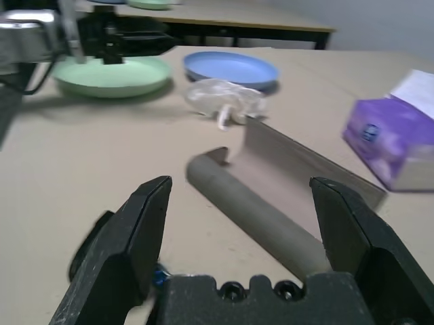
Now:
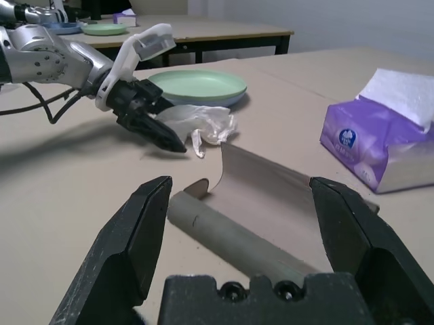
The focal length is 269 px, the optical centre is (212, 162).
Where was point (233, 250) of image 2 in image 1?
[242, 211]
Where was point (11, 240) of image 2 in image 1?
[49, 172]
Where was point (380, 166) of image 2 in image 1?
[397, 164]
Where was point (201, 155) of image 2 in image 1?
[225, 129]
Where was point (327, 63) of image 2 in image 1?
[365, 65]
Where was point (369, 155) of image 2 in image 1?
[389, 152]
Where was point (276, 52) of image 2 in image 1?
[315, 47]
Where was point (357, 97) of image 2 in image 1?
[387, 96]
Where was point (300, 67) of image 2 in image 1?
[336, 64]
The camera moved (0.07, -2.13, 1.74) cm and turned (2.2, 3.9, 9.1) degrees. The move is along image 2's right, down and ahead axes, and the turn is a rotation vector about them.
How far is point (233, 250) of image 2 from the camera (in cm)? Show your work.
Same point in image 1: (242, 211)
Lens distortion: small
With the camera's turn undone = (242, 211) rotated by (-2.2, -3.9, -9.1) degrees = (232, 217)
Parallax in y = 217 - 250 = -33 px
Pixels from centre = 217 - 162 = 55 px
Depth = (focal length · move down - pixels from centre · move ahead) / parallax = (269 · (-2.13) - 55 · 1.74) / (-33) = (-572.97 - 95.7) / (-33) = -668.67 / (-33) = 20.3 cm
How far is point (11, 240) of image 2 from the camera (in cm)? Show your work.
Same point in image 1: (49, 172)
Lens distortion: small
With the camera's turn undone = (49, 172) rotated by (-2.2, -3.9, -9.1) degrees = (27, 211)
Parallax in y = 211 - 240 = -29 px
Pixels from centre = 211 - 162 = 49 px
Depth = (focal length · move down - pixels from centre · move ahead) / parallax = (269 · (-2.13) - 49 · 1.74) / (-29) = (-572.97 - 85.26) / (-29) = -658.23 / (-29) = 22.7 cm
